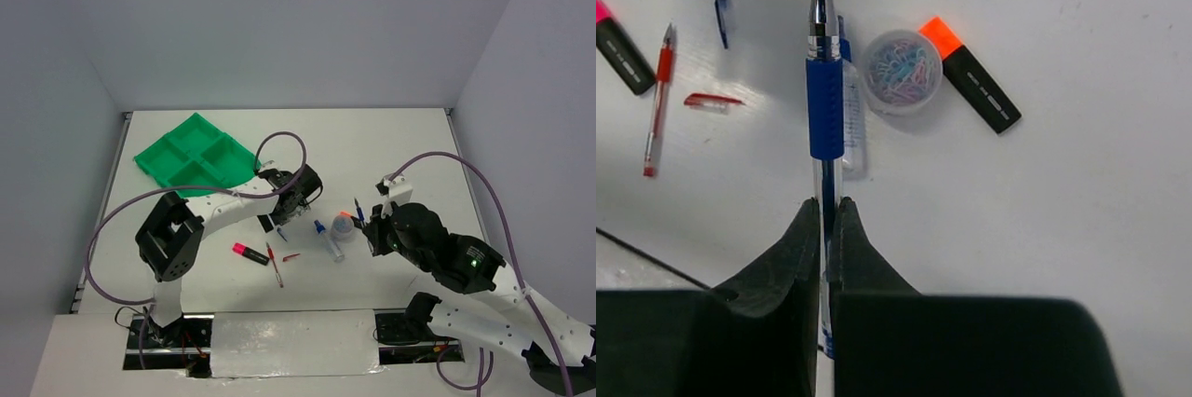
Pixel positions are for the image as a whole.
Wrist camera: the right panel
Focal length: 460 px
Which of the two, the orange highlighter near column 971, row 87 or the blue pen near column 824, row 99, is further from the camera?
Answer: The orange highlighter is farther.
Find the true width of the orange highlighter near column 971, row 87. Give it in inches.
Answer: I'd put it at 1.0 in.
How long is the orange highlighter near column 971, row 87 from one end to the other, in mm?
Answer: Best guess, 106 mm.
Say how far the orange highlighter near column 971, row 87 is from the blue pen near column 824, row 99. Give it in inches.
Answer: 9.9 in
